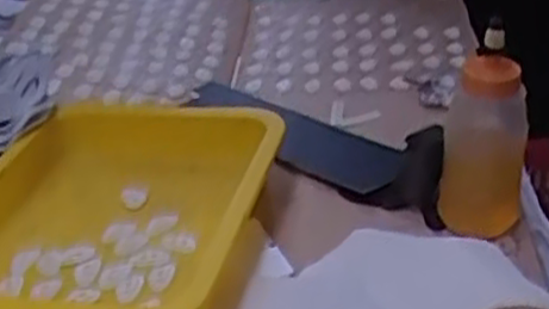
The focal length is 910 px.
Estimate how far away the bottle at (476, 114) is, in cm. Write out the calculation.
Opposite edges: (496, 16), (475, 237)
Physical size ≈ 14.1 cm
Size in pixels = √((496 − 475)² + (237 − 16)²) = 222 px
Distance from the camera = focal length × physical size / size in pixels = 910 × 14.1 / 222 = 57.8 cm
